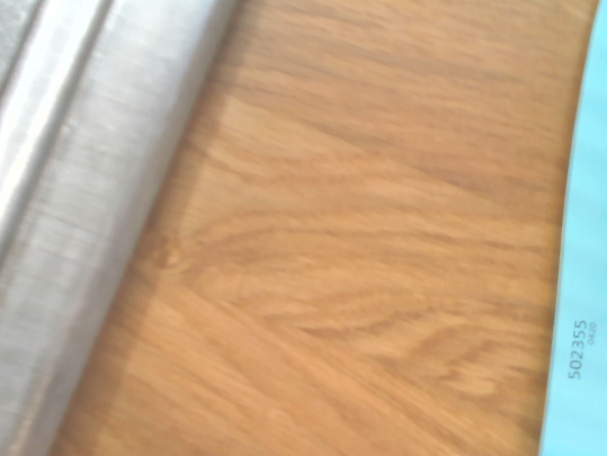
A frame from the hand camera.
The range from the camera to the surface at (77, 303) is 15.5 cm.
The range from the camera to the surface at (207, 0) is 16.1 cm.
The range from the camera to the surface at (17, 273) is 15.3 cm.
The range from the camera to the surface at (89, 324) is 15.7 cm.
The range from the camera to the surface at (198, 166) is 17.0 cm.
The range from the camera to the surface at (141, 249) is 16.9 cm.
